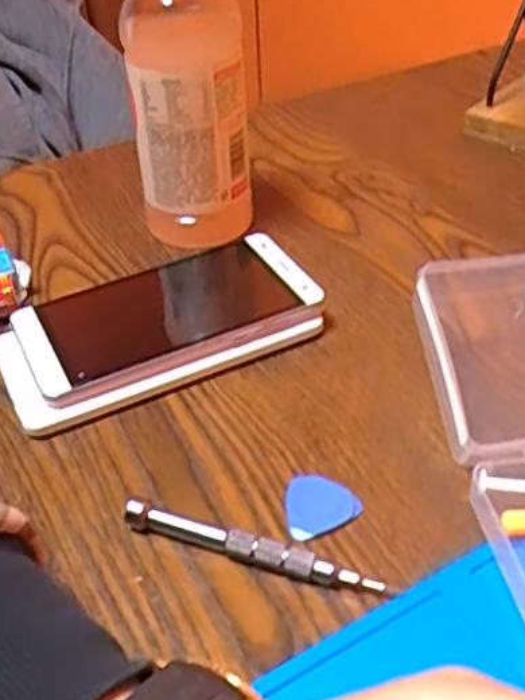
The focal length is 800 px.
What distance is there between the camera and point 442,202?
502 mm

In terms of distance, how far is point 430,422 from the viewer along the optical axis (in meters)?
0.352

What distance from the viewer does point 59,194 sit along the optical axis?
0.524 meters

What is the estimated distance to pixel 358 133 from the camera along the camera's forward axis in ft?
1.925

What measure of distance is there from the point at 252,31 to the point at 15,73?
42.3 cm

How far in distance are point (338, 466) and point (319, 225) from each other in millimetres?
189

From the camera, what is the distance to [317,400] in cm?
36.6

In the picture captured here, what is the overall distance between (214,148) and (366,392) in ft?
0.525

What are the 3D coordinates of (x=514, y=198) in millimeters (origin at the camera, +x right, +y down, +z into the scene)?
(159, -96, 507)

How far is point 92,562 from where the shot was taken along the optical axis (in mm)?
306

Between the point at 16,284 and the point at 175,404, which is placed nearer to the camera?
the point at 175,404

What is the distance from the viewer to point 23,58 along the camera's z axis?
3.000 feet

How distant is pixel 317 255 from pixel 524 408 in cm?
14.7

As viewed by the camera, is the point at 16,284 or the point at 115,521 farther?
the point at 16,284

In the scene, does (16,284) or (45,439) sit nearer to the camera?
(45,439)

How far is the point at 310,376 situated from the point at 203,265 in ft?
0.423

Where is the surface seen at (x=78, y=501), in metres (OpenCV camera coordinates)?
(-0.074, 0.061, 0.327)

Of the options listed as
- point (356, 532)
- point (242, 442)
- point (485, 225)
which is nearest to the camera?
point (356, 532)

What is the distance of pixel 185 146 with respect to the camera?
42.5 cm

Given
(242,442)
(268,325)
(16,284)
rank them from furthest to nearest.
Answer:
(16,284)
(268,325)
(242,442)

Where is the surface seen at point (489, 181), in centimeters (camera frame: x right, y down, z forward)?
(14.8, -11.0, 52.4)

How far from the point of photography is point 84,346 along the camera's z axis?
0.455 metres

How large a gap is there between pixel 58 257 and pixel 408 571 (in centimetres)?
27.7
